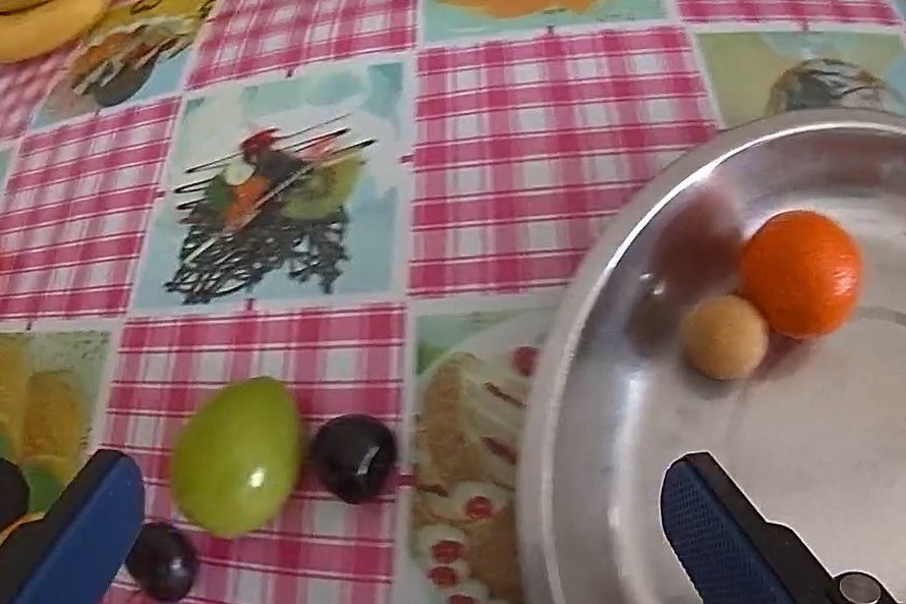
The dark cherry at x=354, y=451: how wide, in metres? Somewhere near 0.026 m.
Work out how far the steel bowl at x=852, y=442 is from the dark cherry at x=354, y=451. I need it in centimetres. Approximately 15.8 cm.
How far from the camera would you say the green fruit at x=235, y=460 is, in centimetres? Around 17.1 cm.
